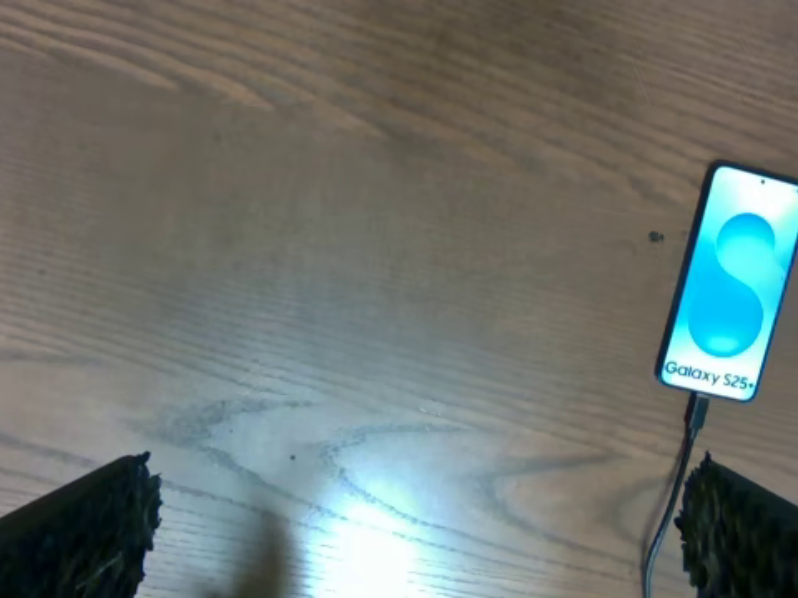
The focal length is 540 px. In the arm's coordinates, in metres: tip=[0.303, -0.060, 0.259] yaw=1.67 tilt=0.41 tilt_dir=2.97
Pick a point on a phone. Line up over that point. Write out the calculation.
Phone: pixel (748, 218)
Spot straight below the gripper: (373, 324)
Error right in the image ≈ 0.259 m
Error up in the image ≈ 0.077 m
Image right, in the arm's axes = (cos(yaw), sin(yaw)) = (cos(1.67), sin(1.67)) = (-0.099, 0.995)
Image up, in the arm's axes = (-sin(yaw), cos(yaw)) = (-0.995, -0.099)
Move = error right · image right + error up · image up = 0.259 · (-0.099, 0.995) + 0.077 · (-0.995, -0.099) = (-0.102, 0.250) m
Goal = tip + move = (0.303, -0.060) + (-0.102, 0.250) = (0.201, 0.190) m
Length of the move = √((-0.102)² + 0.250²) = 0.270 m
Lined up to begin with (within 0.02 m)? 0.270 ≥ 0.02, so no
